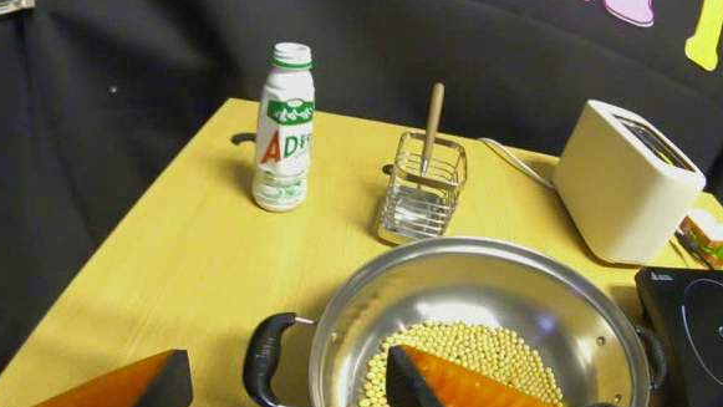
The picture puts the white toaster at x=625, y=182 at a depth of 435 mm.
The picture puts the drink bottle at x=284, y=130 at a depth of 369 mm.
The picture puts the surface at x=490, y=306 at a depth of 339 mm.
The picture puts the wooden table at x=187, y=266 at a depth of 336 mm.
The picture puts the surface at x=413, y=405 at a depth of 114 mm.
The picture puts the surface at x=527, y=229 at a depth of 500 mm.
